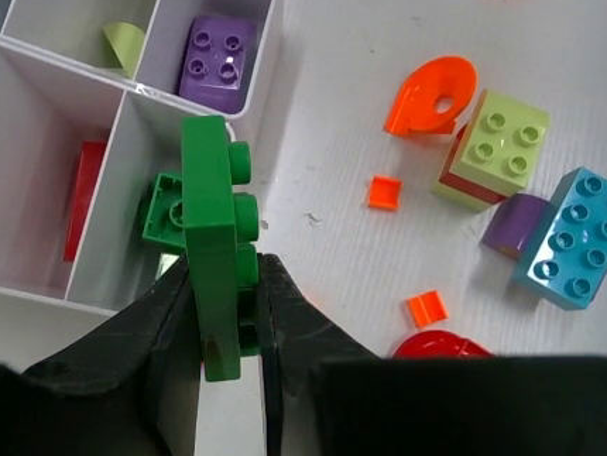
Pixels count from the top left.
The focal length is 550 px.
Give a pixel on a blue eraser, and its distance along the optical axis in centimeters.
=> There isn't a blue eraser in this view.
Which one is farther, camera-wise: the yellow-green brick located at [507, 144] or the spot at [373, 82]?
=> the spot at [373, 82]
Give a pixel on a purple brick, and its distance along the optical axis in centimeters.
=> [219, 55], 28.3 centimetres
The green brick located at [215, 228] and the spot at [75, 110]: how much farther off is the second one?
=> 16.2 centimetres
